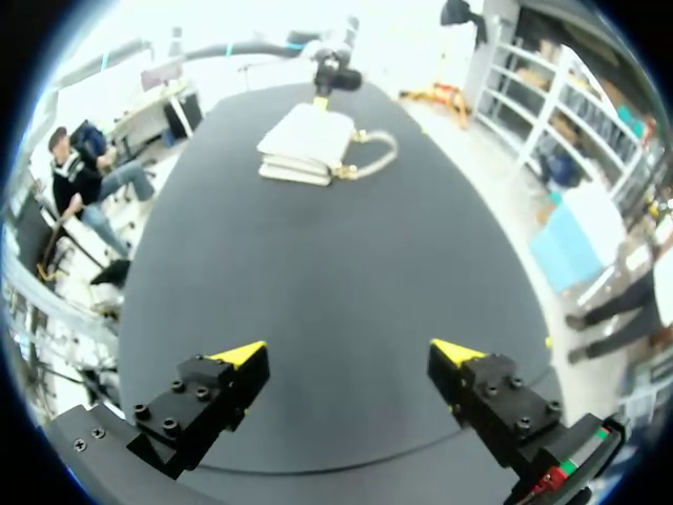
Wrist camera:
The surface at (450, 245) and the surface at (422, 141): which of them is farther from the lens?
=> the surface at (422, 141)
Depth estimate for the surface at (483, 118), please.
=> 240.9 centimeters
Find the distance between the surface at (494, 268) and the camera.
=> 30.3 centimeters
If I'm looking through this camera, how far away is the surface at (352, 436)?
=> 18.6 centimeters
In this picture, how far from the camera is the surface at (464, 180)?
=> 41.2 centimeters
